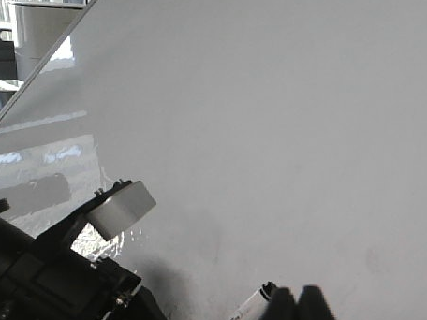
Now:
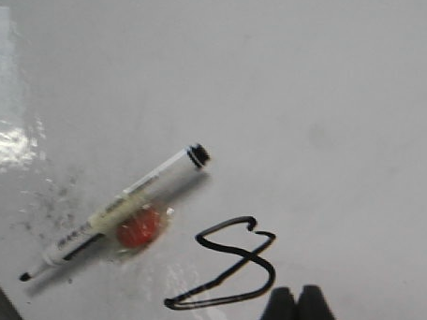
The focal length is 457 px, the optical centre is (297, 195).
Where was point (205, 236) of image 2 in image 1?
out of view
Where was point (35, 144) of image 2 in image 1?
hidden
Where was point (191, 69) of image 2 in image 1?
[255, 205]
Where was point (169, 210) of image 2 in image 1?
out of view
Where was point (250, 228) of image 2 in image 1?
out of view
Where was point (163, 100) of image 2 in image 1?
[235, 237]
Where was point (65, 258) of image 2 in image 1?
out of view
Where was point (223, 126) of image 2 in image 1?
[288, 258]
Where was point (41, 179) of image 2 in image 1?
hidden
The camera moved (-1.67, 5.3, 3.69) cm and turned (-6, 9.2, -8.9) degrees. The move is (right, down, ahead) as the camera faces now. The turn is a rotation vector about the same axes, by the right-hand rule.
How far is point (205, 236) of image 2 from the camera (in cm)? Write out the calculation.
In image 1: out of view, so can't triangulate
Depth: about 28.3 cm
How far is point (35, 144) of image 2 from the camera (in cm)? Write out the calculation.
In image 1: hidden, so can't triangulate
Depth: about 37.1 cm
